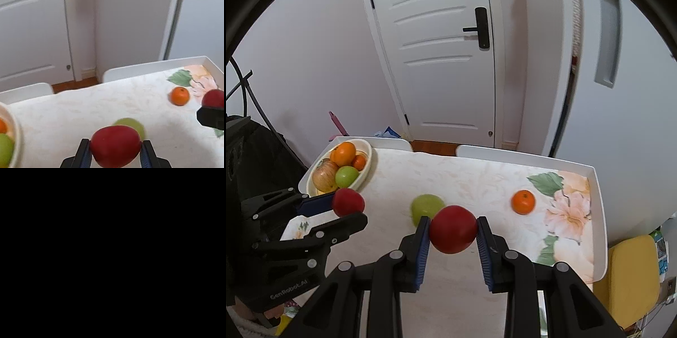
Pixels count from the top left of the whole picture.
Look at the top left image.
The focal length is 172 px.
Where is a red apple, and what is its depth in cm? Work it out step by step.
Position in the image: (115, 147)
Edges: (93, 156), (138, 134)
Span in pixels = sqrt((138 - 93)^2 + (156 - 134)^2) = 50 px
Actual span ≈ 3.3 cm
Distance = focal length * actual span / span in pixels = 172 * 3.3 / 50 = 11.4 cm
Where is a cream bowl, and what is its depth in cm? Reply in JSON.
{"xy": [15, 125], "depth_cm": 23.3}
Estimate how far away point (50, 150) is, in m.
0.247
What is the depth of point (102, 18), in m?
0.885
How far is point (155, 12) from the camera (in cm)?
39.9
